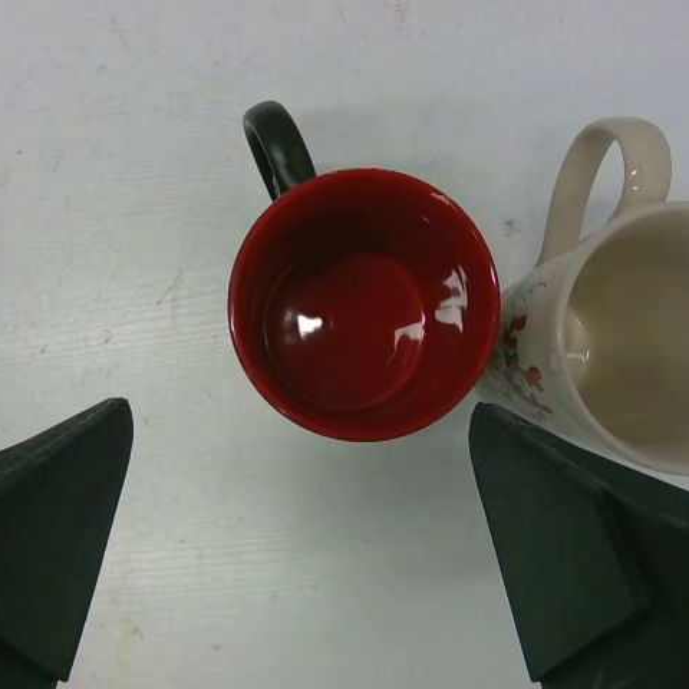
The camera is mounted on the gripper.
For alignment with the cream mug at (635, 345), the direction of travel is right.
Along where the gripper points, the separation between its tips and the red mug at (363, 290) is 5.5 inches.
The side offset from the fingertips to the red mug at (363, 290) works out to 1.2 inches right.
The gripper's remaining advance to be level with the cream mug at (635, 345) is 3.8 inches.
